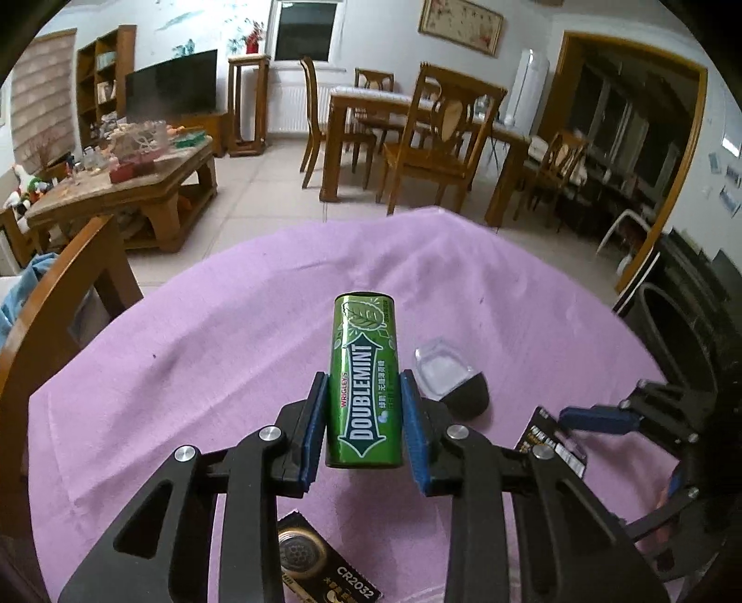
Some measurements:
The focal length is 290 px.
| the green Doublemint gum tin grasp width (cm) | 2.9 |
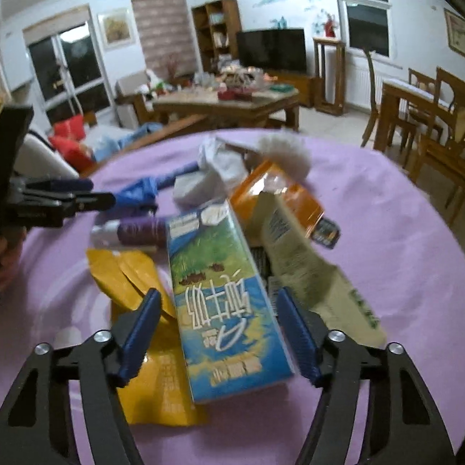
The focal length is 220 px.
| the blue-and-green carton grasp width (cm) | 4.9 |
